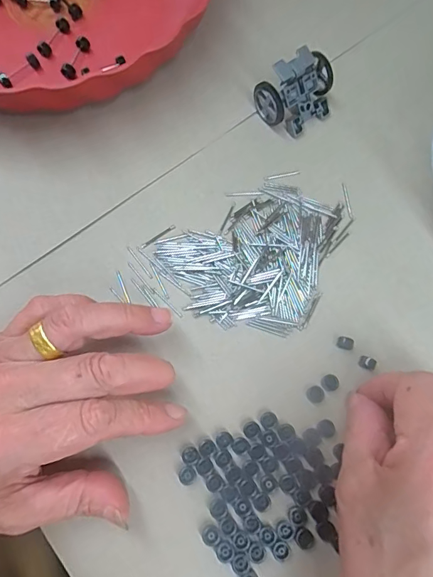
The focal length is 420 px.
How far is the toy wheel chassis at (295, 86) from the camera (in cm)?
28.2
